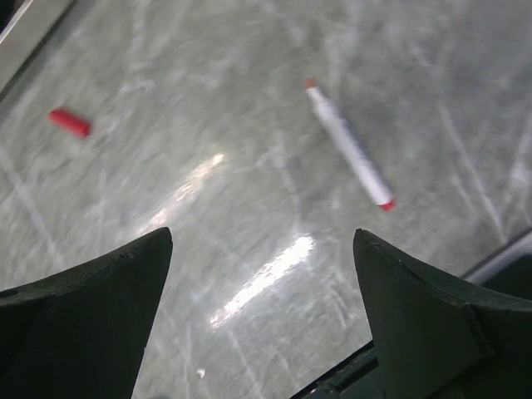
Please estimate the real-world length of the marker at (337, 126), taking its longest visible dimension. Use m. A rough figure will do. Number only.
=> 0.11
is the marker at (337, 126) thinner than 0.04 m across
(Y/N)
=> Y
